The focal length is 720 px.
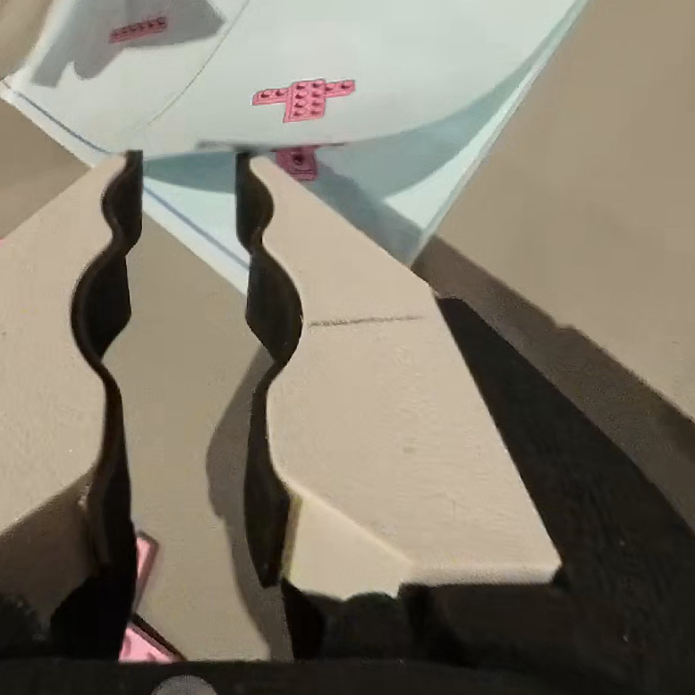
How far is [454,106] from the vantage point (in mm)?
156

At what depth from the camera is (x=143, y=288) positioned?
0.20 m

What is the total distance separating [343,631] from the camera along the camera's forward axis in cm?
6.5

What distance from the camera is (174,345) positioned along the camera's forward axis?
0.18 meters

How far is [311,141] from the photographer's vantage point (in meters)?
0.17

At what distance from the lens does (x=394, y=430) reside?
0.270ft

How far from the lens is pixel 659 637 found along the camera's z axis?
71 millimetres

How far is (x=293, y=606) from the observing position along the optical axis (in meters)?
0.15

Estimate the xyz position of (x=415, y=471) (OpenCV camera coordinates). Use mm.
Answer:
(5, 11, 79)

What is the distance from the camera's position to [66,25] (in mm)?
255
